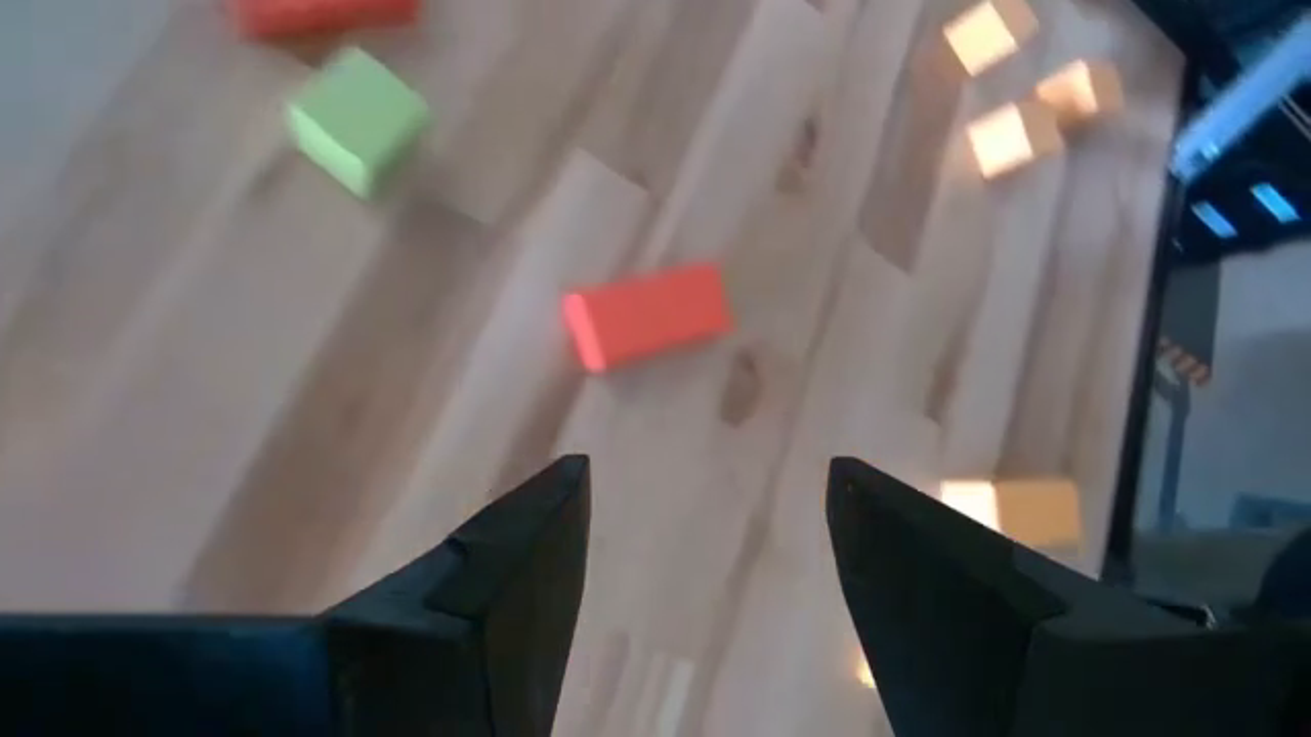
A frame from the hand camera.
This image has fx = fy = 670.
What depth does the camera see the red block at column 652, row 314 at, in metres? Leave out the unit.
0.258
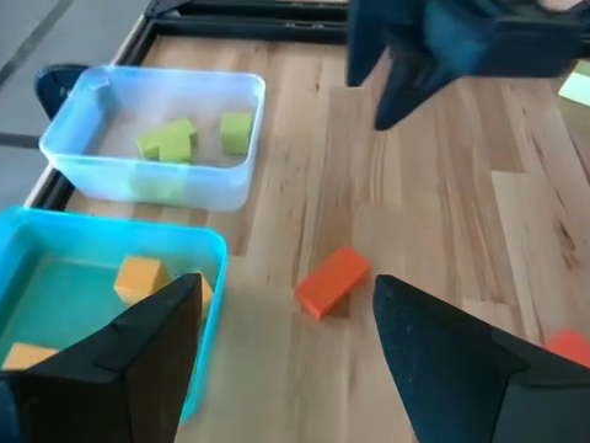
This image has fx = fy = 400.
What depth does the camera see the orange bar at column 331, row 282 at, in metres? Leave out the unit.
0.315
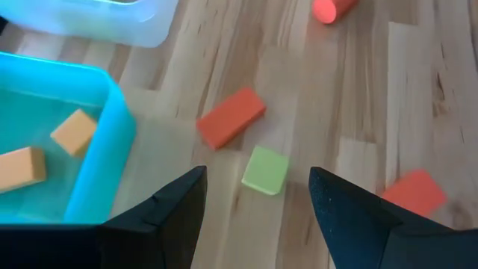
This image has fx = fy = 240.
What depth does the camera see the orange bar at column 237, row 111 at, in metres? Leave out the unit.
0.218
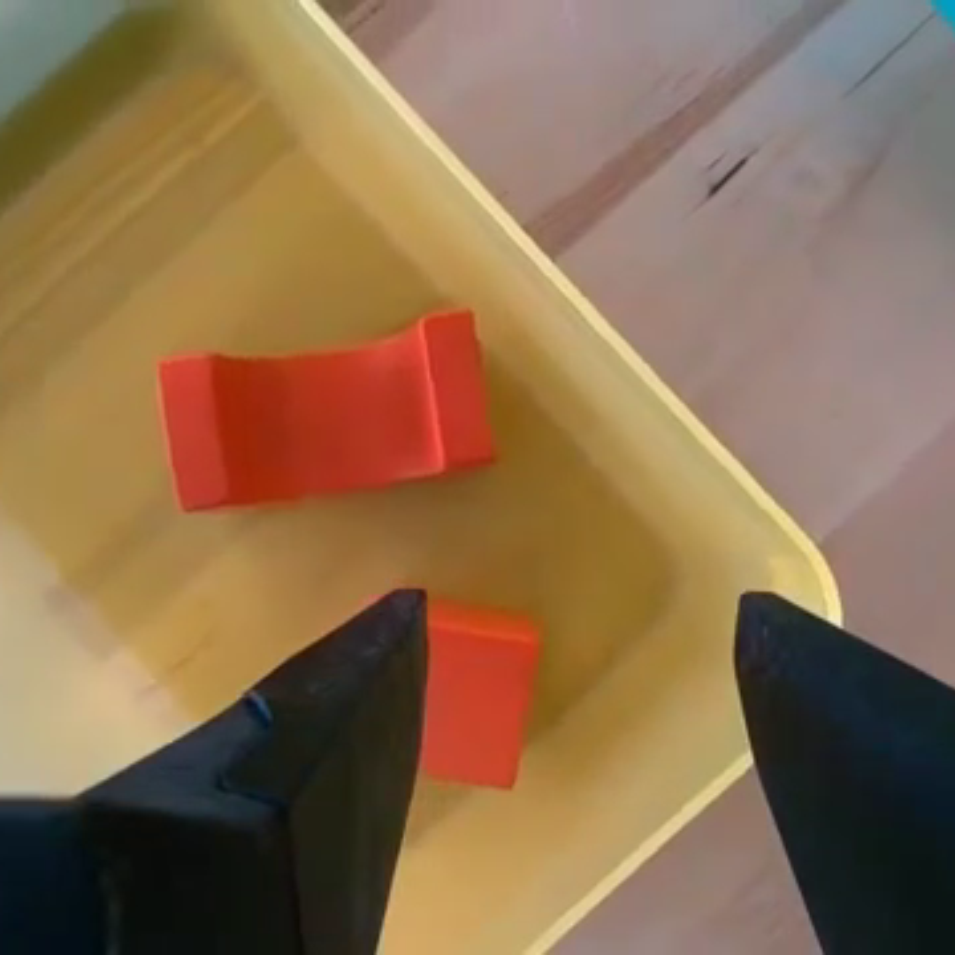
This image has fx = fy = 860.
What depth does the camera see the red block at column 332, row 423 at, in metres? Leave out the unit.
0.168
